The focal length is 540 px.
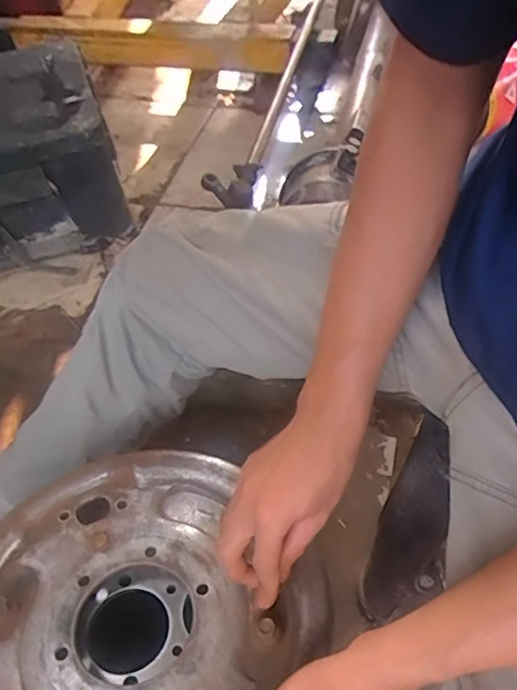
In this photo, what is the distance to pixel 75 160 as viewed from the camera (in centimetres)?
105.7

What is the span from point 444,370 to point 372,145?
16.3 centimetres

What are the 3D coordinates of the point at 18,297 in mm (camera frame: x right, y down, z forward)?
(-458, -79, 1095)

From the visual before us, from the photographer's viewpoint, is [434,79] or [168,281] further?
[168,281]

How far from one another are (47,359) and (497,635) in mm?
856

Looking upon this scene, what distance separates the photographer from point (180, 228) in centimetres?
56.9

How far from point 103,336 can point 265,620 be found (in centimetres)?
34.0

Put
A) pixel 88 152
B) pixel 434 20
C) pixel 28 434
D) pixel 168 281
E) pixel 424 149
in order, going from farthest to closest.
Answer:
pixel 88 152 > pixel 28 434 > pixel 168 281 > pixel 424 149 > pixel 434 20

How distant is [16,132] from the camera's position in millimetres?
1028

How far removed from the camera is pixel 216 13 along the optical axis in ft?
6.32

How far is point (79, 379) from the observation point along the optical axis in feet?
1.96

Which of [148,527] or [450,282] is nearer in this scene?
[450,282]

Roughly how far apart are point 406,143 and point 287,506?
9.77 inches

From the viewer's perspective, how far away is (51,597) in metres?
0.41

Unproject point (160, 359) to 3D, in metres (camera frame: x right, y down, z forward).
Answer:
(-0.104, 0.021, 0.591)

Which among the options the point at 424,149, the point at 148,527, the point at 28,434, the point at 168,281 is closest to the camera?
the point at 424,149

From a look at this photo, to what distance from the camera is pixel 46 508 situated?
467 mm

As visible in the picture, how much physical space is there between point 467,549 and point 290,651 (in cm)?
14.8

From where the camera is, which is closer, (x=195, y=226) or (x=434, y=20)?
(x=434, y=20)

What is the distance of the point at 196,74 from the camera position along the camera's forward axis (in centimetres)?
160.1

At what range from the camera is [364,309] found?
0.37 m

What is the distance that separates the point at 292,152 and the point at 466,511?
1298 millimetres

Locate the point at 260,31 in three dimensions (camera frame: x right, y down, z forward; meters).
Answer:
(0.010, -0.689, 1.373)
